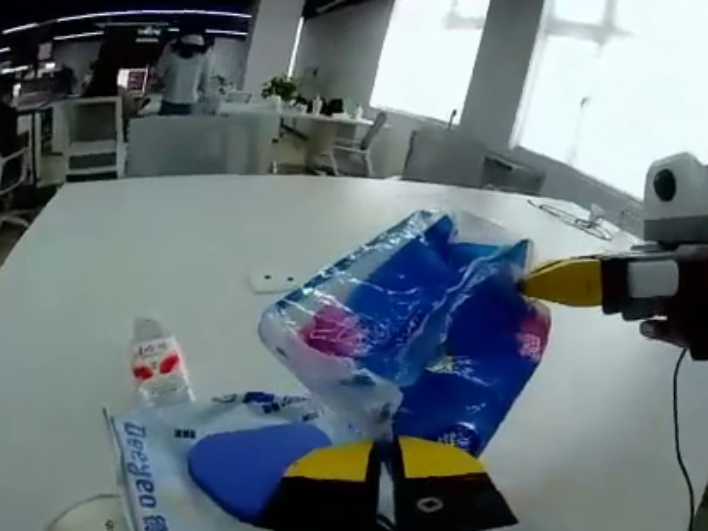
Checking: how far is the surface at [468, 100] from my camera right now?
3.03m
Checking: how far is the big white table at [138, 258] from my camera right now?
0.50m
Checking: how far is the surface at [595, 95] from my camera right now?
1.98m
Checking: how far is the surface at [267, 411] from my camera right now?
0.26m
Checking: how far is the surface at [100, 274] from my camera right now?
0.45m
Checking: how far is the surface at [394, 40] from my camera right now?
3.98m
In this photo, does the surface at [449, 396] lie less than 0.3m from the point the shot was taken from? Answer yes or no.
yes
